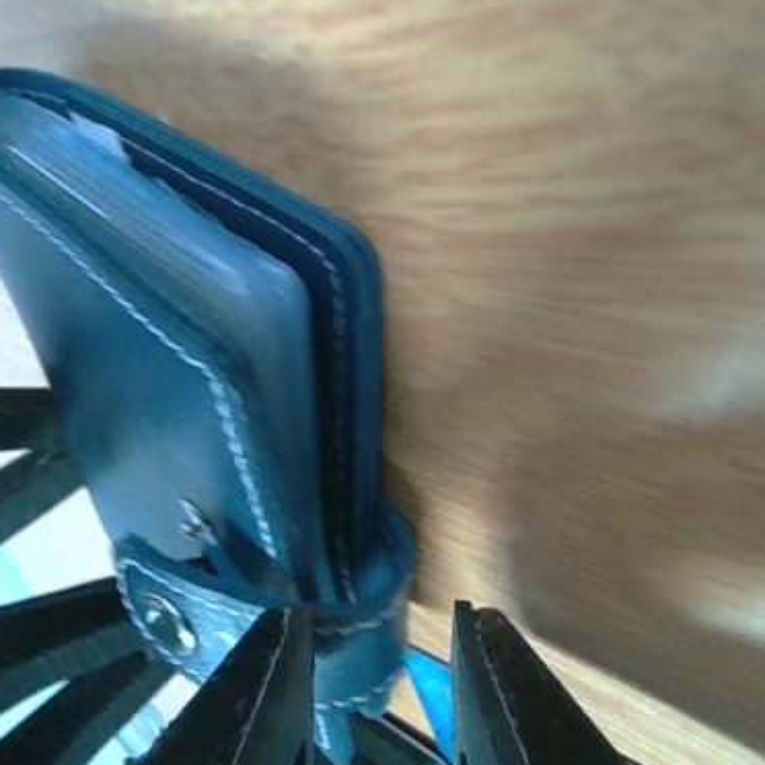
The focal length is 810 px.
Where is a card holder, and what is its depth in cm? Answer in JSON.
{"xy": [157, 352], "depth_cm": 8.5}
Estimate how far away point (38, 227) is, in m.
0.094
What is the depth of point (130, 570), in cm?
10.5
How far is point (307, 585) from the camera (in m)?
0.097
